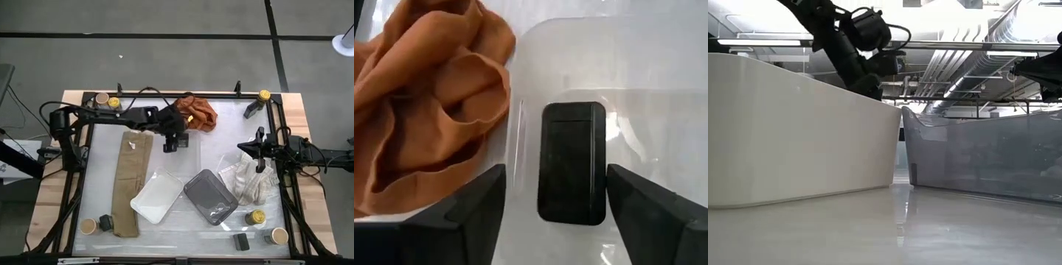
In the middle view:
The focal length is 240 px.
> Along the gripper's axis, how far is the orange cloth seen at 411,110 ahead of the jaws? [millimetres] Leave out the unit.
85
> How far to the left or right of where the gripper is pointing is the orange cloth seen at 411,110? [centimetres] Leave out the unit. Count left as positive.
10.9
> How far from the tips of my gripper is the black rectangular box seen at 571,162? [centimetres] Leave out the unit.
0.9
